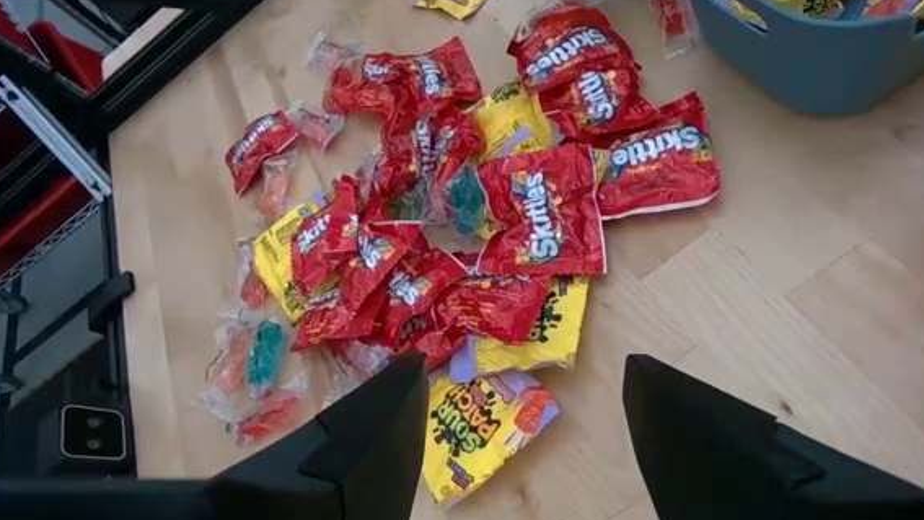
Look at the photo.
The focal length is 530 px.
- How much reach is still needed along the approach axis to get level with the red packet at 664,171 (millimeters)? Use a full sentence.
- Along the tool axis, the red packet at 664,171 sits beyond the tool tip by 203 mm.
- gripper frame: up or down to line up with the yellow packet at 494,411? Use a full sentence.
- For pointing at the yellow packet at 494,411, the required vertical shift in gripper coordinates is down.
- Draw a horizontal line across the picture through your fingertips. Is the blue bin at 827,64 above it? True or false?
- True.
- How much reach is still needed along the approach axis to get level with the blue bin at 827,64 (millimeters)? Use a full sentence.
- Along the tool axis, the blue bin at 827,64 sits beyond the tool tip by 162 mm.
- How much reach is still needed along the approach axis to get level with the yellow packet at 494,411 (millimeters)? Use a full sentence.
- Along the tool axis, the yellow packet at 494,411 sits beyond the tool tip by 139 mm.
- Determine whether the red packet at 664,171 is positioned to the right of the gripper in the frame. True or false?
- True.
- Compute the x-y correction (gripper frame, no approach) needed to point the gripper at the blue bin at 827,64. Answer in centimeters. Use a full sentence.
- To line the gripper up with the blue bin at 827,64 in its own frame, it should move 14.6 cm right and 6.4 cm up.
